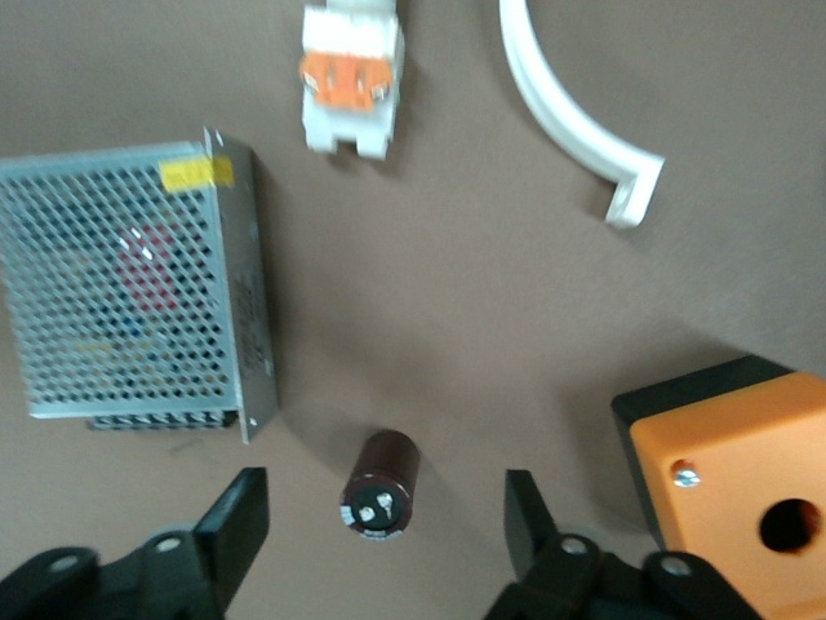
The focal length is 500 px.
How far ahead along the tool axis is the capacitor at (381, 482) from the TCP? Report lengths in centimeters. That'd be 3.1 cm.
